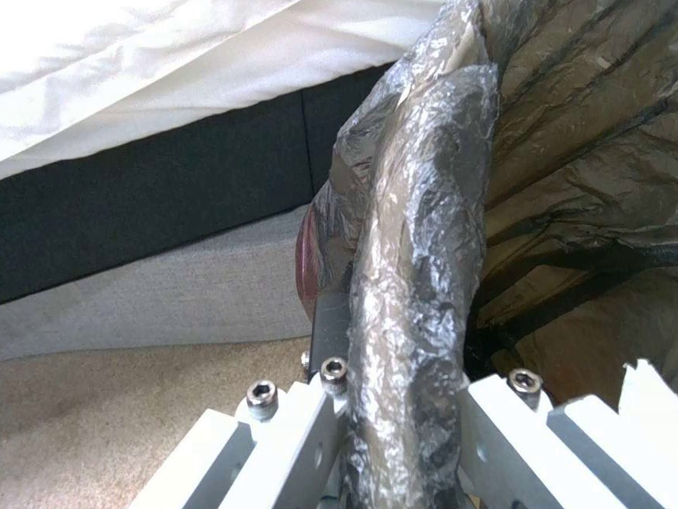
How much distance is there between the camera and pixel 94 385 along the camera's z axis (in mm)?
555

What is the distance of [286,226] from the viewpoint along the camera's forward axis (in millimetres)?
505

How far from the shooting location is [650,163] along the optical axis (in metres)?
0.196

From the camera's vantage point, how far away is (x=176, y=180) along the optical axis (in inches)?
16.97

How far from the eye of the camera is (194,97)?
35.7 cm

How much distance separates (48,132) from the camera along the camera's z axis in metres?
0.325

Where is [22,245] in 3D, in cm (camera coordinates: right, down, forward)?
(-37.6, -0.8, 44.2)

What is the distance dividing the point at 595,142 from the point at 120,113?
367 millimetres

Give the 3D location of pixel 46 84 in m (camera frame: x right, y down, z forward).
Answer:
(-0.237, -0.103, 0.300)

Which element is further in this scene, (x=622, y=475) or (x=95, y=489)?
(x=95, y=489)

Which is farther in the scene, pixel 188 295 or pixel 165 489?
pixel 188 295

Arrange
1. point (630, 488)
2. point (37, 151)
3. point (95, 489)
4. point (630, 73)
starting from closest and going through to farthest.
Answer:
point (630, 488) < point (630, 73) < point (37, 151) < point (95, 489)

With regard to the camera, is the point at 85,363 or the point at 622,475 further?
the point at 85,363

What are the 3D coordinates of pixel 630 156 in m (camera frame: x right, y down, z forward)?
(0.156, -0.040, 0.198)

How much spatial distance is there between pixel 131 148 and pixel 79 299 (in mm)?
218

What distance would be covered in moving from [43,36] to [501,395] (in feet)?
1.176

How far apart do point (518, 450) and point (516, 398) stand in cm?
1.3

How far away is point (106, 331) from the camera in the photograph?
0.553m

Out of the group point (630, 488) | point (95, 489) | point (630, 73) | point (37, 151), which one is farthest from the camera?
point (95, 489)

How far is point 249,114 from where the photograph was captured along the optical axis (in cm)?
41.1

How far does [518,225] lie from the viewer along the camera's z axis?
23.7 cm

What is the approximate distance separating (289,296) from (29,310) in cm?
35.7

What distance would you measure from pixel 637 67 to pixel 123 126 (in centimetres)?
38.7
